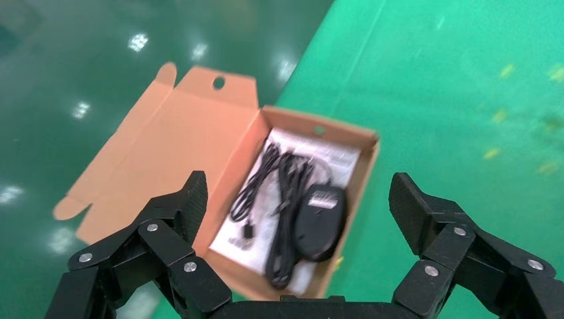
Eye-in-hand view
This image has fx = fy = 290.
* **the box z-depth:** 40.2 cm
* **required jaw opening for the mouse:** 5.9 cm
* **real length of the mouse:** 10.0 cm
